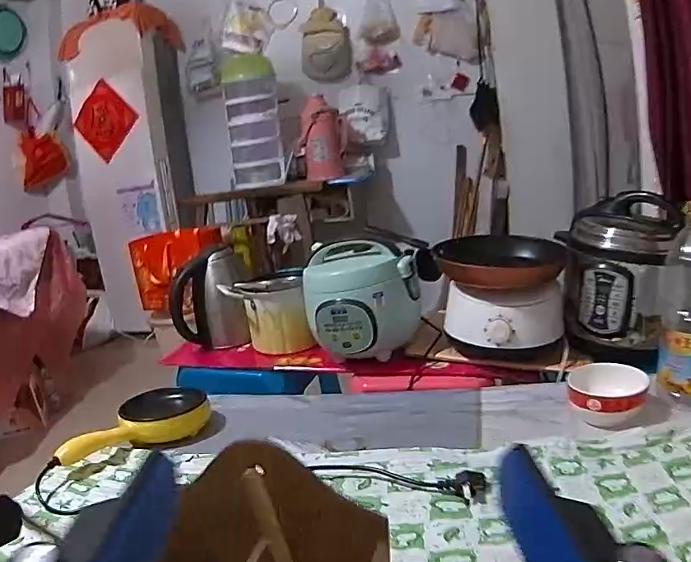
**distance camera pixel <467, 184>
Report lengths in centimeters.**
approximately 235.3 centimeters

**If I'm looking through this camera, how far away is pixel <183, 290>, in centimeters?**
approximately 110.2 centimeters

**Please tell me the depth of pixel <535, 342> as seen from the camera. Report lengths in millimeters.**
approximately 828 millimeters

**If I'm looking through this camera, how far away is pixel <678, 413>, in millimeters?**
approximately 565 millimeters

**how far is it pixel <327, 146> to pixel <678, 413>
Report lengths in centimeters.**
approximately 178.4 centimeters

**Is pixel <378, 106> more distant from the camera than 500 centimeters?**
no

